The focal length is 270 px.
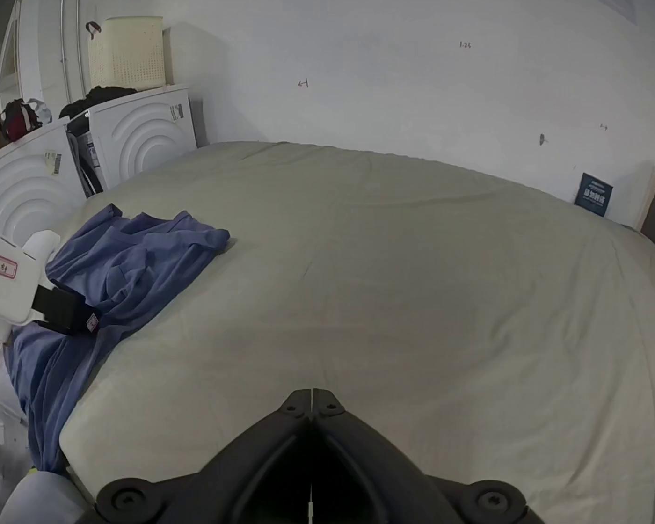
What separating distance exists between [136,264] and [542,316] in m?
0.58

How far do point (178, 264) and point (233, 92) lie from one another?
3.950ft

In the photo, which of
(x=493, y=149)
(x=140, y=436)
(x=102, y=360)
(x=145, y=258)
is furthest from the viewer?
(x=493, y=149)

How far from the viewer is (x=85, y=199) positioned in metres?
0.72

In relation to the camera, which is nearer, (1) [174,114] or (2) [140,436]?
(2) [140,436]

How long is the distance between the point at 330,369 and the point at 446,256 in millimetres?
251

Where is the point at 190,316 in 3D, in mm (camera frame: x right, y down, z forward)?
(-161, 63, 280)

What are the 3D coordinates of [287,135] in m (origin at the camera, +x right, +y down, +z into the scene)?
(-0.180, -0.602, 1.162)

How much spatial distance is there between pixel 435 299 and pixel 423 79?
0.92 m

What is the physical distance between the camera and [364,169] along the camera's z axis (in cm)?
71.6

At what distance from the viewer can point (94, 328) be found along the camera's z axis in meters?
0.24

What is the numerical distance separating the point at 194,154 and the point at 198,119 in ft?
1.68

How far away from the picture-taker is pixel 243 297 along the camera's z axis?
306 millimetres

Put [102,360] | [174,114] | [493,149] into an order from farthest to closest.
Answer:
[174,114], [493,149], [102,360]

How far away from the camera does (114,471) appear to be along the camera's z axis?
0.13 metres

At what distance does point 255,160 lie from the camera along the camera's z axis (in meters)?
0.82

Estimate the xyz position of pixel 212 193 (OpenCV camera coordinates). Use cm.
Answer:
(-27.3, -16.8, 58.5)

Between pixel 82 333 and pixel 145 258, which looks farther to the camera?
pixel 145 258

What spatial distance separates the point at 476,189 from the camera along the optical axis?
63.4cm

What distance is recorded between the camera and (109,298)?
28.6 cm

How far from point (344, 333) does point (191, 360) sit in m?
0.16

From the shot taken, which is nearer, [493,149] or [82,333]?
[82,333]

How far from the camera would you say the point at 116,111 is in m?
0.74
